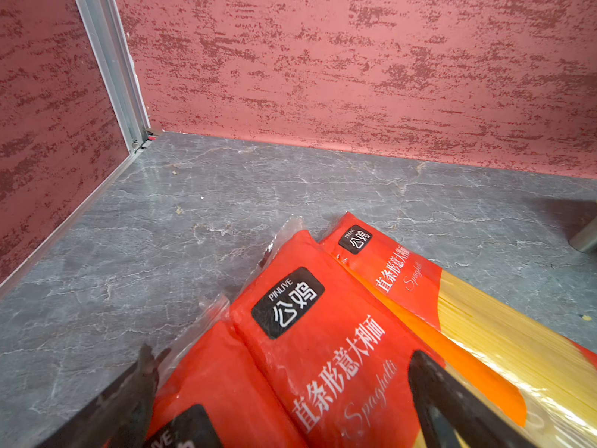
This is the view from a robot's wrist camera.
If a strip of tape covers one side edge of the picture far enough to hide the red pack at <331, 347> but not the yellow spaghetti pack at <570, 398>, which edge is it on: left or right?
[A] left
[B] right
A
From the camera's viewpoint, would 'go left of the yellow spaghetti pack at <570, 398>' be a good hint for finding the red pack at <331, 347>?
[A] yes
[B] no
A
